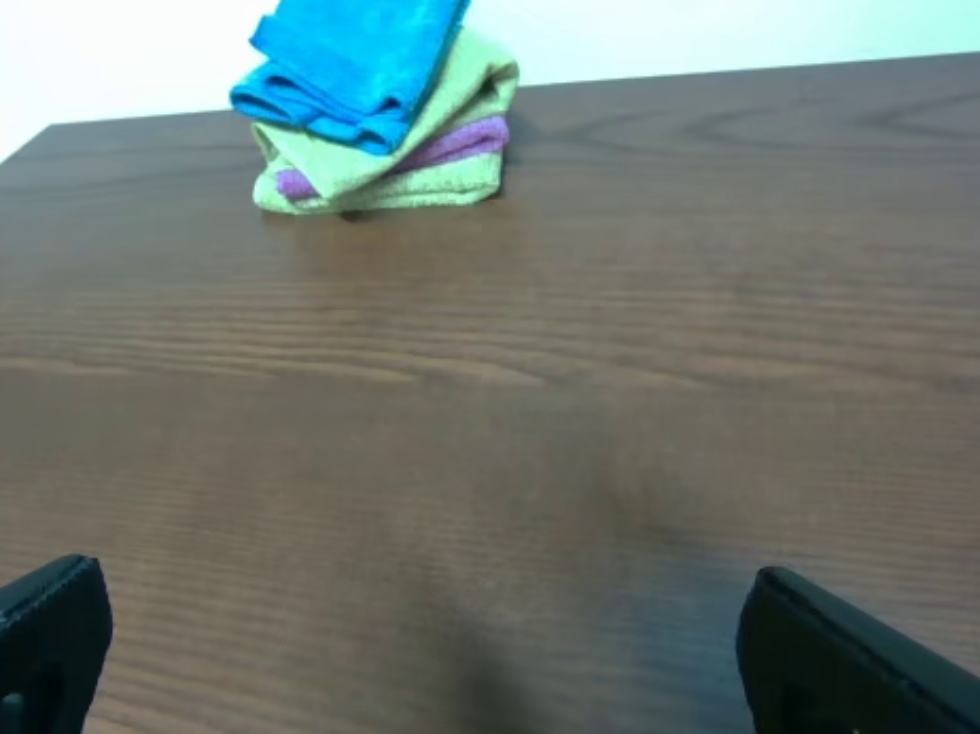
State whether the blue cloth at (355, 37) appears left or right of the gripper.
Pretty sure it's left.

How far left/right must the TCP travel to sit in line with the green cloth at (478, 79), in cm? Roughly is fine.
About 4 centimeters to the right.

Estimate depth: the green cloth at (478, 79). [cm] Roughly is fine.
The depth is 42 centimeters.

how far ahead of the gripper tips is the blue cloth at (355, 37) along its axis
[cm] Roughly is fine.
42 centimeters forward.

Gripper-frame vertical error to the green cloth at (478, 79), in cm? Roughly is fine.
It's 4 centimeters up.

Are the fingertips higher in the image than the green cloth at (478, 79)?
No.

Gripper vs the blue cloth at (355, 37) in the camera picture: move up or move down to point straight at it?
Up, in the image.

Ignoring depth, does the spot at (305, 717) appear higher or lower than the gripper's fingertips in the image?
The spot at (305, 717) is lower in the image.

